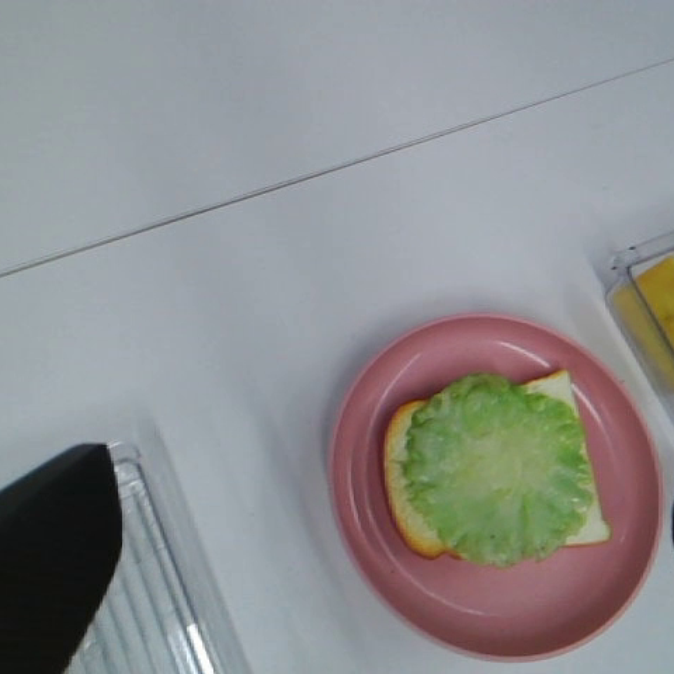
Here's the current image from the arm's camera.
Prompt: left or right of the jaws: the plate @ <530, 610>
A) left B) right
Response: B)

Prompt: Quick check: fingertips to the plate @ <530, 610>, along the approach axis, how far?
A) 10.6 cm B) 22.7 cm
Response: B)

